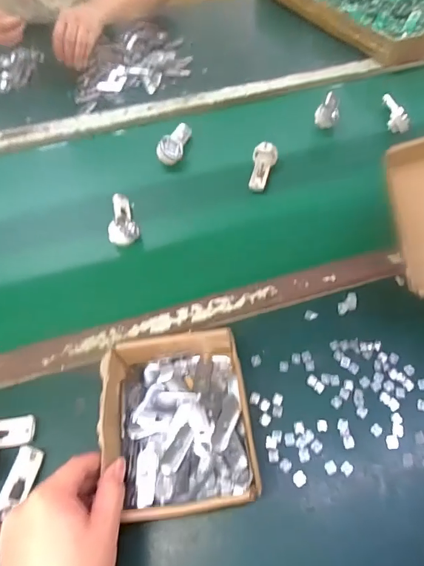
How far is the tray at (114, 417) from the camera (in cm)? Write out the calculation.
Edges: (156, 335), (188, 515)
Real size ≈ 18.8 cm
Size in the image = sqrt((188 - 156)^2 + (515 - 335)^2) = 183 px
Focal length ≈ 410 px
Depth = focal length * real size / size in the image = 410 * 18.8 / 183 = 42.1 cm
